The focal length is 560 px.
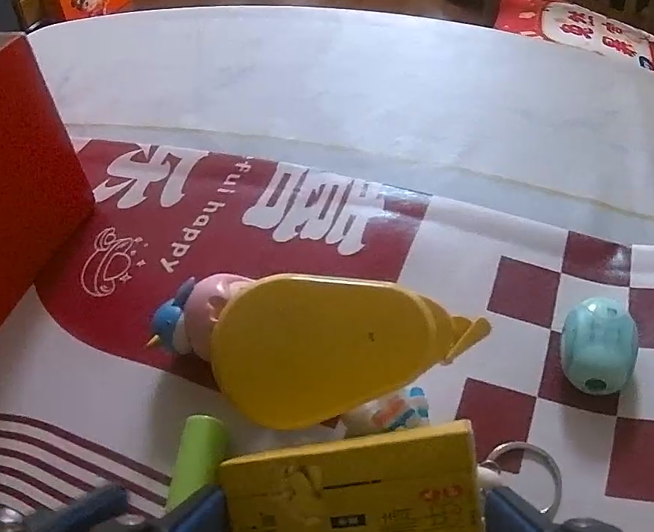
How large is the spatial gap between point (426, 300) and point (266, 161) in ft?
0.48

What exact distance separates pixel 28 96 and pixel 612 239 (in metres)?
0.28

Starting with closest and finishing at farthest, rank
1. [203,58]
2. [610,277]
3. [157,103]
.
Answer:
[610,277]
[157,103]
[203,58]

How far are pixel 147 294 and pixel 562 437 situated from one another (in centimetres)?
18.0

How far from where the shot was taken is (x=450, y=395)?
0.20 metres

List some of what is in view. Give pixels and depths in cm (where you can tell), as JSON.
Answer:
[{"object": "flat yellow box", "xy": [357, 499], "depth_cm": 13.5}, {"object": "metal keyring", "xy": [526, 461]}, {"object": "yellow teardrop case", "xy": [320, 349], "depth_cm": 17.1}, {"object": "teal egg toy", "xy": [598, 345], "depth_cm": 18.2}]

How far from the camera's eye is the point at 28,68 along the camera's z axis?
212 mm

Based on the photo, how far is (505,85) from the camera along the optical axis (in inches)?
13.18

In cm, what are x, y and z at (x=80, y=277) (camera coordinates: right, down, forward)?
(-11.8, 0.2, 25.0)

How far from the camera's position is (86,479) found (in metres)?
0.18

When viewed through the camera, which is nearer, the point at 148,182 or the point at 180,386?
the point at 180,386

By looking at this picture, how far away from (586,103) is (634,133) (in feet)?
0.12

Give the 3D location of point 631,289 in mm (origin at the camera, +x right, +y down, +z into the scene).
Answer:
(132, 6, 218)

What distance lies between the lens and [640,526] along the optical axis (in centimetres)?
15.2

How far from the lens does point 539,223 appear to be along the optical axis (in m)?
0.25

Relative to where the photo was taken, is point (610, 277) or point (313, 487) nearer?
point (313, 487)

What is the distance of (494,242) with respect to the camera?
243 mm

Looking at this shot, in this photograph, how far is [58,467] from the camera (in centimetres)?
18.7
